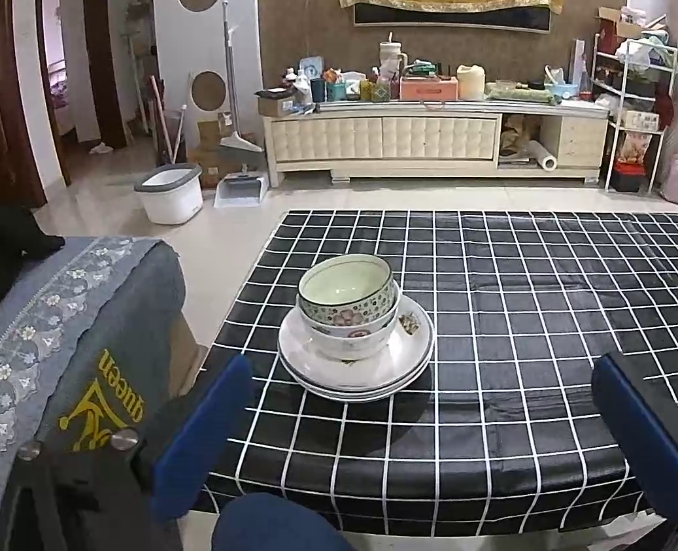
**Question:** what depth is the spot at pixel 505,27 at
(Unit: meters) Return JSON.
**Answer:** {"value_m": 1.61}

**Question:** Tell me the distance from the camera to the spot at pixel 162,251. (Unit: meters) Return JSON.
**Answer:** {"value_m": 0.82}

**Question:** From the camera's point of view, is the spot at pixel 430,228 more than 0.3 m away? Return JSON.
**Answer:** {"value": true}

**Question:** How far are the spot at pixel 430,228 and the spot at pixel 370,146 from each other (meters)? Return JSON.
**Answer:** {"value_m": 1.22}

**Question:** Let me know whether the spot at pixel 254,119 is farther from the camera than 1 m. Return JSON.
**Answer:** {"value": true}

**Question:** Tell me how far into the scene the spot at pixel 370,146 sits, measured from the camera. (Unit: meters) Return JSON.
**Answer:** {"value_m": 1.84}

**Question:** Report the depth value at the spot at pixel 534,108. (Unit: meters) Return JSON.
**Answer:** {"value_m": 1.60}

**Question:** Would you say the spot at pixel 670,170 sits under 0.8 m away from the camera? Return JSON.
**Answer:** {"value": false}

